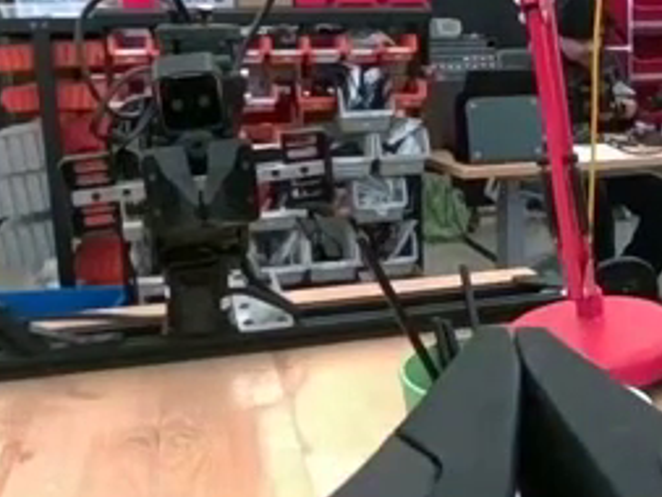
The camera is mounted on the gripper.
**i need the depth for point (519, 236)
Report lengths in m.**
around 2.566 m

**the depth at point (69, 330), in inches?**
around 30.1 in

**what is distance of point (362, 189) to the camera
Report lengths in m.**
around 2.226 m

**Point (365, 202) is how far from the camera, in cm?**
around 223.3 cm

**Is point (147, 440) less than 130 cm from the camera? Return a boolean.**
true

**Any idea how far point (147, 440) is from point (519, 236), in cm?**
around 209.3 cm

